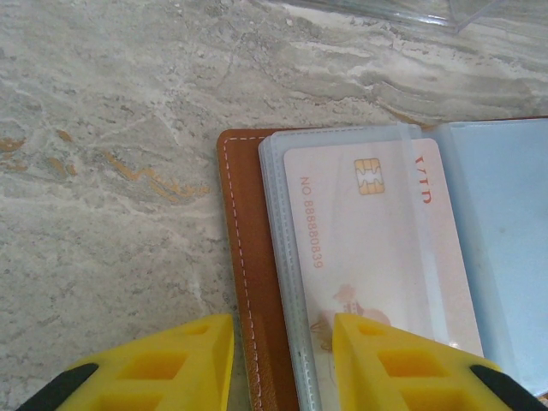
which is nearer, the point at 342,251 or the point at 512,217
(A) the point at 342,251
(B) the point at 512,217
A
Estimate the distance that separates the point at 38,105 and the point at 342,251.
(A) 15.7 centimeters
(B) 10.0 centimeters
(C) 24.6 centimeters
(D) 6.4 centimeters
B
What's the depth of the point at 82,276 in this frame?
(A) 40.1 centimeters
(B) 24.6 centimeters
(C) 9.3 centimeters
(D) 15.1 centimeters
C
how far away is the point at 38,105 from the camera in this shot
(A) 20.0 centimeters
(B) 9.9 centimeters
B
